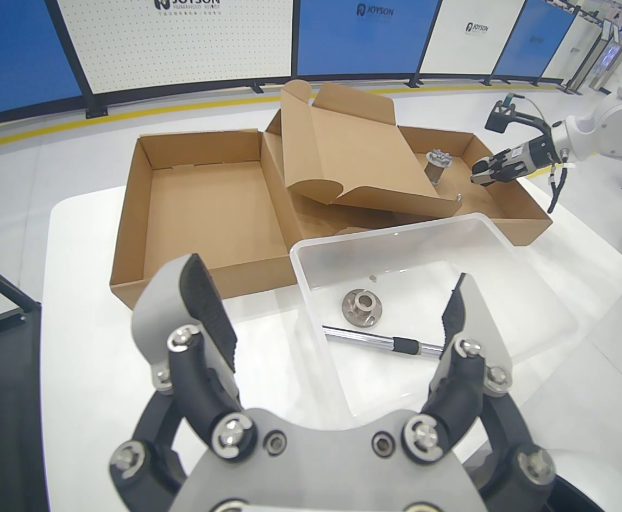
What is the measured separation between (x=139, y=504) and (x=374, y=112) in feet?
2.154

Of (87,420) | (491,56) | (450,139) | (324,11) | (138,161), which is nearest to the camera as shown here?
(87,420)

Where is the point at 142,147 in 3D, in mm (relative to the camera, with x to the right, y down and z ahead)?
(-305, -195, 469)

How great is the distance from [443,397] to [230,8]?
7.189ft

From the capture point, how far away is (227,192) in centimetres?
49.2

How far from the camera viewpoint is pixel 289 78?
204.1 cm

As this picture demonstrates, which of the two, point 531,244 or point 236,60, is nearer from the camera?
point 531,244

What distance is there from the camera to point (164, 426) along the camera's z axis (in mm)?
77

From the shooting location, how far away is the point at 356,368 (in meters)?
0.323

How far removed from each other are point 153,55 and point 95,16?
0.332 metres

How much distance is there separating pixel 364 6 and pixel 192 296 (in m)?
2.519

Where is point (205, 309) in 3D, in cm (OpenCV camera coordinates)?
(-4.0, 2.0, 9.9)

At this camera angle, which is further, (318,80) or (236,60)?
(318,80)

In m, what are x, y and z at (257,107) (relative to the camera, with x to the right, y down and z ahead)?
(-0.383, -1.068, 1.880)

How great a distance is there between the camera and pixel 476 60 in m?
2.654

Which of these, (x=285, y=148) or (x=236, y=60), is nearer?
(x=285, y=148)

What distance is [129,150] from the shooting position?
1.488m

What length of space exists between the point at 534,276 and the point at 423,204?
0.164 meters

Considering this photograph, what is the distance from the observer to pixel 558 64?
329.0 centimetres

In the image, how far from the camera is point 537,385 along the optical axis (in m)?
0.322

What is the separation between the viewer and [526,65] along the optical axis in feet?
9.981

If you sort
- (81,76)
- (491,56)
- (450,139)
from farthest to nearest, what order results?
1. (491,56)
2. (81,76)
3. (450,139)

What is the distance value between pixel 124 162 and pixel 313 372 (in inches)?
64.80
